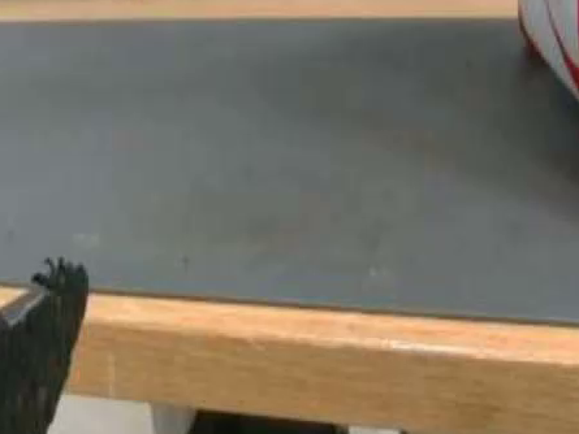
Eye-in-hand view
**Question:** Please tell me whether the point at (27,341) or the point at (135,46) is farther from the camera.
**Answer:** the point at (135,46)

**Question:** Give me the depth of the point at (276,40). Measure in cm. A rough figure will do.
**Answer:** roughly 51 centimeters

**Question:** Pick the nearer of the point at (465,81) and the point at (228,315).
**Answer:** the point at (228,315)

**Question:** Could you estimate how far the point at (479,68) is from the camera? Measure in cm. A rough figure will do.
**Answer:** roughly 42 centimeters

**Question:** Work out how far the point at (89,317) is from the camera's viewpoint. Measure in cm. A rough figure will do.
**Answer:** roughly 22 centimeters

